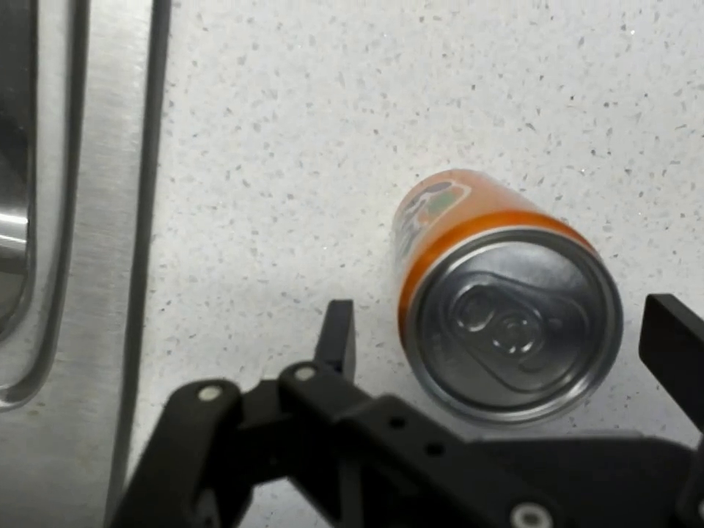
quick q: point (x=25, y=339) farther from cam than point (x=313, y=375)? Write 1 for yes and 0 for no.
1

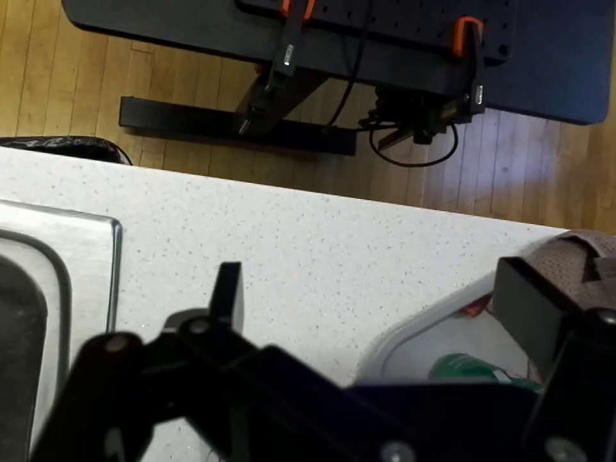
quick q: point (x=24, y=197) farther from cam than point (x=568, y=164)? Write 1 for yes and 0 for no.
0

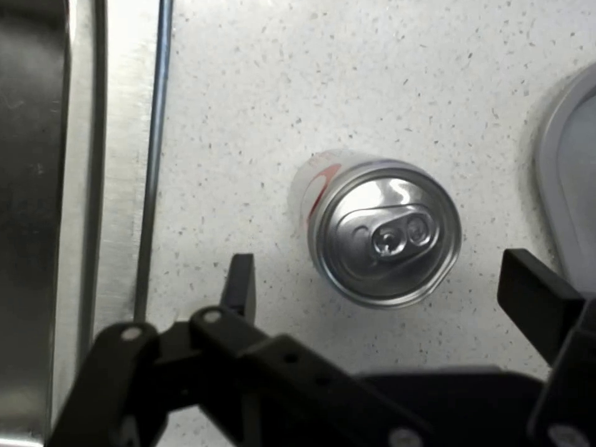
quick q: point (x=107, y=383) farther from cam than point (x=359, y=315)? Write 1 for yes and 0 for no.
0

